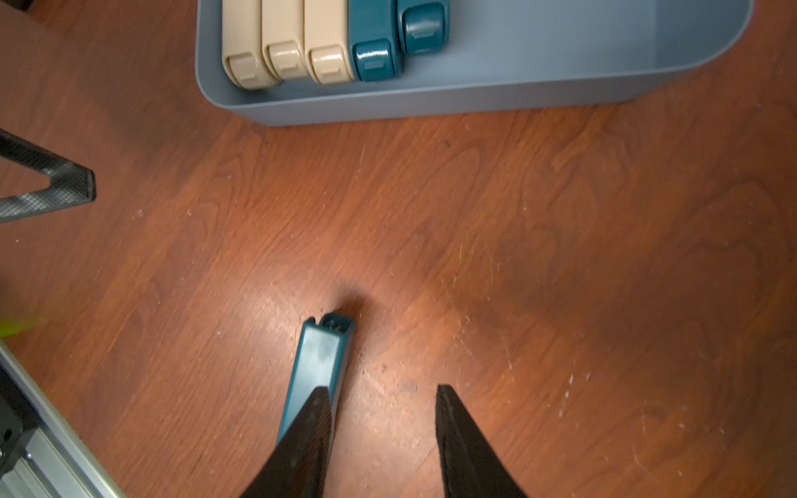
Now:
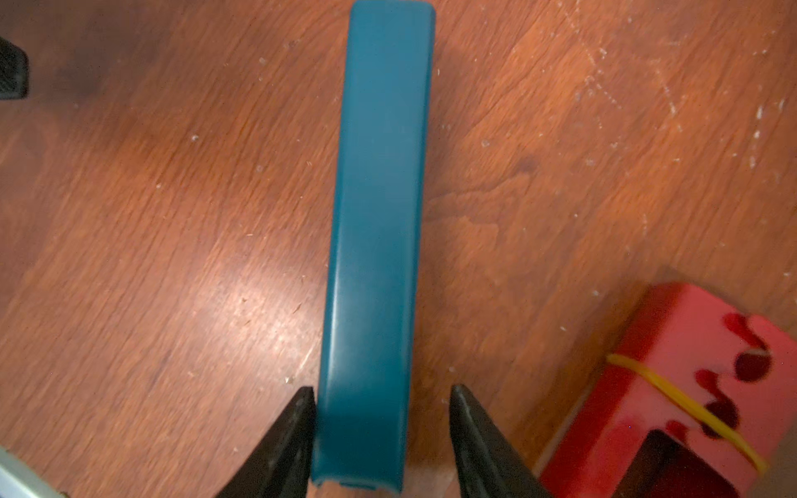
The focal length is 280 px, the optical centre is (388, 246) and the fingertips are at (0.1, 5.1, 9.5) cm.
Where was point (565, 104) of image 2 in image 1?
[438, 350]
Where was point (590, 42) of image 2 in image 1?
[460, 310]
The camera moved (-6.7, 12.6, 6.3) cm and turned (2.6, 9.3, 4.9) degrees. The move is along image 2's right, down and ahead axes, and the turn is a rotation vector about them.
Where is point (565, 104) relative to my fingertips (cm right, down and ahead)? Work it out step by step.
Same point in image 1: (438, 350)
Lens distortion: small
With the camera's turn undone = (438, 350) rotated by (-2.6, -9.3, -4.9) degrees = (402, 360)
Shift in y = 360 − 104 = 256 px
Pixels from centre = 360 − 246 = 114 px
Depth = (focal length × move down − pixels from centre × move ahead) / shift = (280 × 12.6 − 114 × 6.3) / 256 = (3528 − 718.2) / 256 = 2809.8 / 256 = 11.0 cm
Right of the camera ≈ 7.0 cm
Down from the camera ≈ -5.2 cm
From the fingertips = (right, down, depth) − fingertips = (7.0, -5.2, 11.0) − (0.1, 5.1, 9.5) = (6.9, -10.3, 1.5) cm
Would closing now pinch that exact spot? no
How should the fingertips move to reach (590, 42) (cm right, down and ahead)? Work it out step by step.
Same point in image 1: (460, 310)
Lens distortion: small
With the camera's turn undone = (460, 310) rotated by (-2.6, -9.3, -4.9) degrees = (419, 317)
Shift in y = 317 − 42 = 275 px
Pixels from centre = 317 − 246 = 71 px
Depth = (focal length × move down − pixels from centre × move ahead) / shift = (280 × 12.6 − 71 × 6.3) / 275 = (3528 − 447.3) / 275 = 3080.7 / 275 = 11.2 cm
Right of the camera ≈ 8.1 cm
Down from the camera ≈ -7.6 cm
From the fingertips = (right, down, depth) − fingertips = (8.1, -7.6, 11.2) − (0.1, 5.1, 9.5) = (8.0, -12.7, 1.7) cm
Would closing now pinch that exact spot? no
